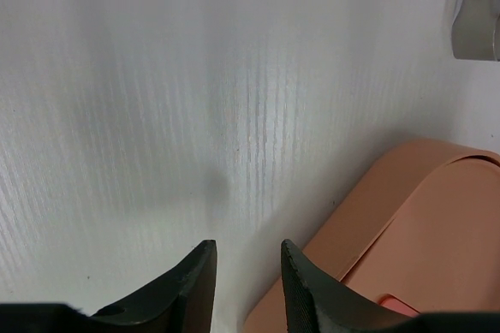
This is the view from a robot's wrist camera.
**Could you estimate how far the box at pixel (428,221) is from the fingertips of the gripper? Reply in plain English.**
Around 9.2 cm to the box at pixel (428,221).

